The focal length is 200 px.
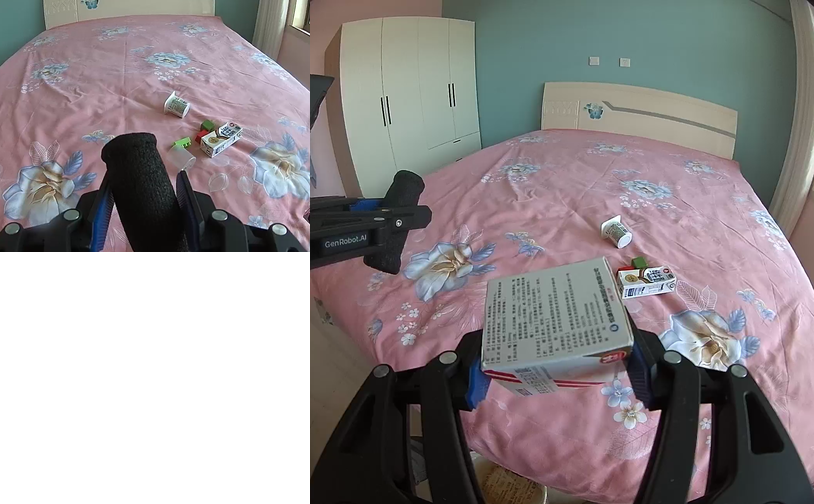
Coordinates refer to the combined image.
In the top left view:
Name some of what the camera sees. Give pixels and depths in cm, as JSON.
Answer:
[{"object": "black foam roll", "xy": [145, 205], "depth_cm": 9.0}, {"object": "whole bed", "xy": [86, 105], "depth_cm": 66.2}]

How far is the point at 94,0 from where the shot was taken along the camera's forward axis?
1687mm

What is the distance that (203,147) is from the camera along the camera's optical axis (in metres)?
0.52

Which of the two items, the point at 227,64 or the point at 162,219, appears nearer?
the point at 162,219

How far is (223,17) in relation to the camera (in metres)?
1.95

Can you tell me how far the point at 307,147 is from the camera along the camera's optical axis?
51.2cm

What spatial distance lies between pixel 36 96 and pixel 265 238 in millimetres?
863

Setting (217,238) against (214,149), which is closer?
(217,238)

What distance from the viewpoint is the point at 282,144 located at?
0.52 meters

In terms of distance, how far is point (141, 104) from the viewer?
679 mm

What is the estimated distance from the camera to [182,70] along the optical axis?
876mm

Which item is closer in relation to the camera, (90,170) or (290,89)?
(90,170)

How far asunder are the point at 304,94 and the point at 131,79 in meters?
0.80

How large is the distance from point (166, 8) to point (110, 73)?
1.40 m

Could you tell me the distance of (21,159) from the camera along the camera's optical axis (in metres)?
0.47

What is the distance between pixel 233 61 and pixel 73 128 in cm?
85.0

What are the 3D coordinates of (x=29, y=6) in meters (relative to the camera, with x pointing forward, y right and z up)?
(1.636, -1.378, 1.326)

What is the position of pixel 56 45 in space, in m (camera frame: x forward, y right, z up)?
(1.273, -0.711, 0.592)
